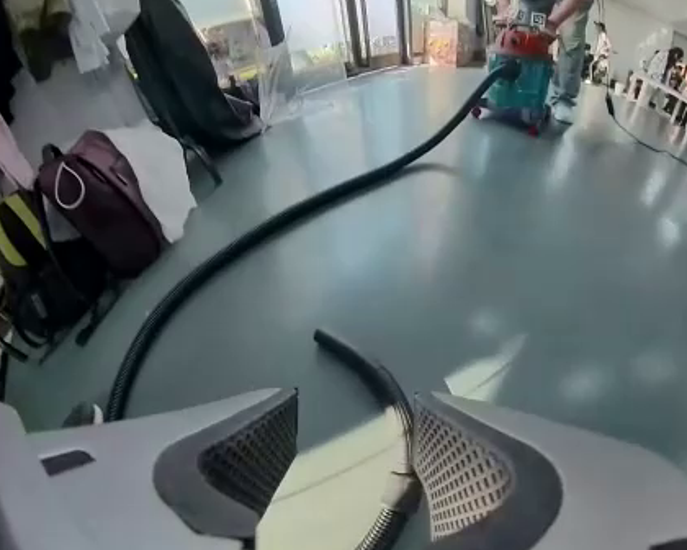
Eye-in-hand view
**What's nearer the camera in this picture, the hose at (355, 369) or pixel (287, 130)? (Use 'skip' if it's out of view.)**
The hose at (355, 369)

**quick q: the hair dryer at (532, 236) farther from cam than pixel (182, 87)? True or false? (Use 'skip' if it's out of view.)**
skip

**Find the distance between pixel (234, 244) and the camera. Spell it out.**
Fifty-nine centimetres

